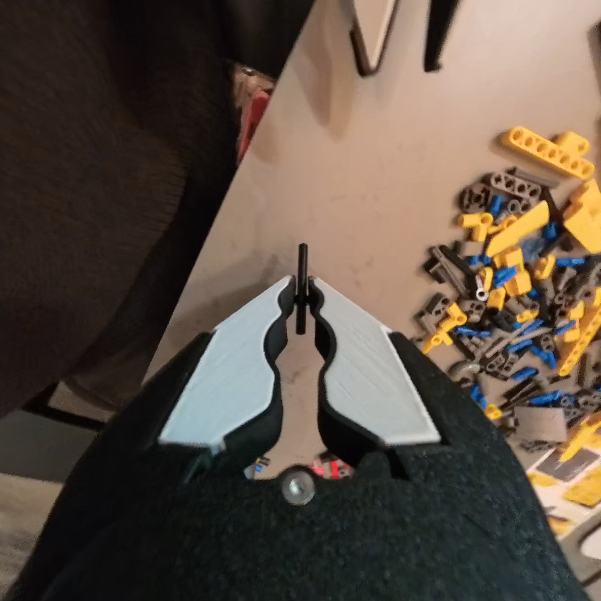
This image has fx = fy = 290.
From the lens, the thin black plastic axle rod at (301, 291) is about 5.5 in away.
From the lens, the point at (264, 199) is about 6.1 in away.
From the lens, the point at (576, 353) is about 8.0 in away.
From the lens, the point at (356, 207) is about 6.3 in away.
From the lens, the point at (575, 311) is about 7.4 in away.
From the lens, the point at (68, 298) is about 5.9 in away.
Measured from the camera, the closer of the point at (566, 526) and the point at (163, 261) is the point at (163, 261).
